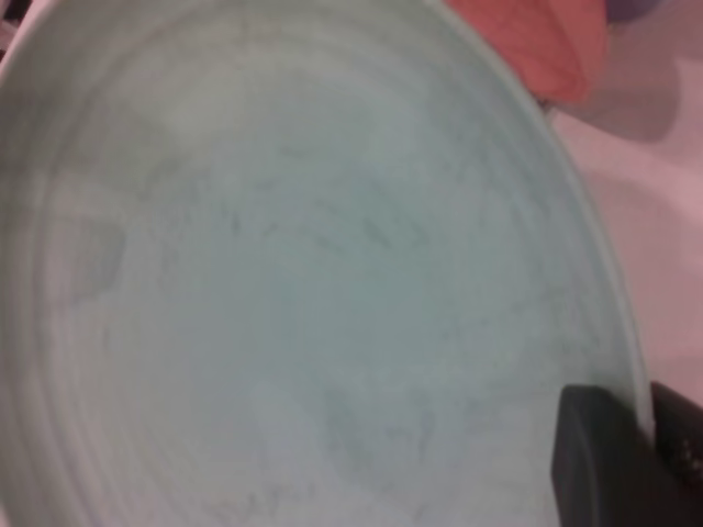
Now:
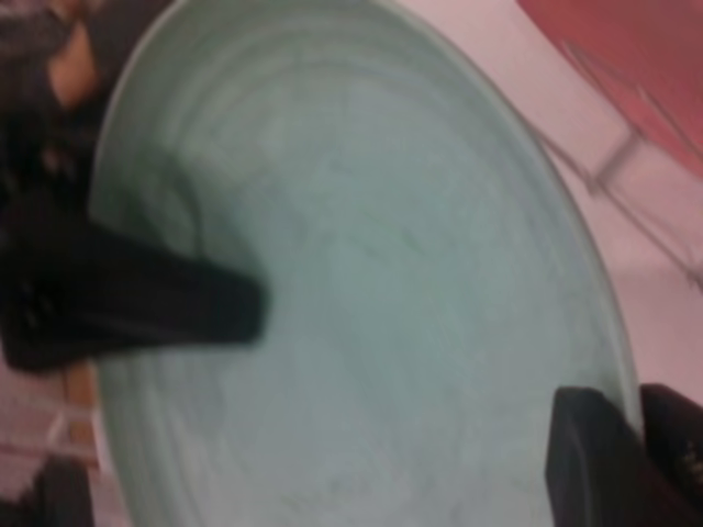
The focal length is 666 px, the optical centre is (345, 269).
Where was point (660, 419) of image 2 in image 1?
on the gripper
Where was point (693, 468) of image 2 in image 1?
on the gripper
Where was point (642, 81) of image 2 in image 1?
out of view
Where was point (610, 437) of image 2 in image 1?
on the gripper
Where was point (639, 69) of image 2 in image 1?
out of view
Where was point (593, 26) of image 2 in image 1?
out of view
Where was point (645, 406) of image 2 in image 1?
on the gripper
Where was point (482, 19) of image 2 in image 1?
out of view
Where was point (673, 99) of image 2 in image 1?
out of view
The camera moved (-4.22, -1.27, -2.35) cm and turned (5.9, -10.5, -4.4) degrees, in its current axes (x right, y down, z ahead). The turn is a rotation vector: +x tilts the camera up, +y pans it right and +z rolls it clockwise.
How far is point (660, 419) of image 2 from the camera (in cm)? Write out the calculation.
Same point in image 1: it moves with the camera, so can't triangulate
Estimated depth: about 11.5 cm
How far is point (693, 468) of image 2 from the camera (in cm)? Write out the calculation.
Same point in image 1: it moves with the camera, so can't triangulate
Estimated depth: about 10.7 cm
